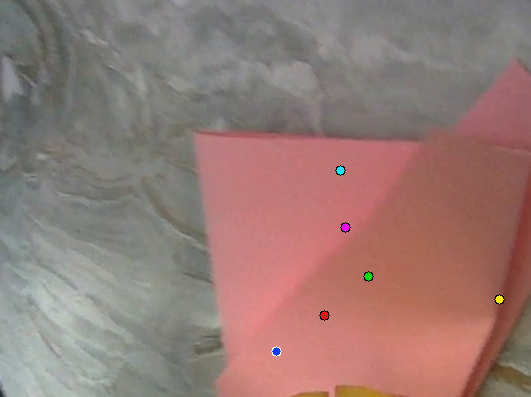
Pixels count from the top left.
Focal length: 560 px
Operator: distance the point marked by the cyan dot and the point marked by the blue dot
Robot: 0.048 meters
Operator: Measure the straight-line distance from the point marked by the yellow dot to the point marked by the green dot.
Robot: 0.026 meters
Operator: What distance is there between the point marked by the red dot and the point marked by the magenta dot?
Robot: 0.021 meters
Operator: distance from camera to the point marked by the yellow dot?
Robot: 0.082 meters
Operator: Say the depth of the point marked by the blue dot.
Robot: 0.128 meters
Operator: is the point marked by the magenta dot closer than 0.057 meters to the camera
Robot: no
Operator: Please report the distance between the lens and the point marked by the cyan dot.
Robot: 0.104 meters
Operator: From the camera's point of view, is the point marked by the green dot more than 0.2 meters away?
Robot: no
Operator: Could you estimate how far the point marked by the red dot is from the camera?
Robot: 0.114 meters
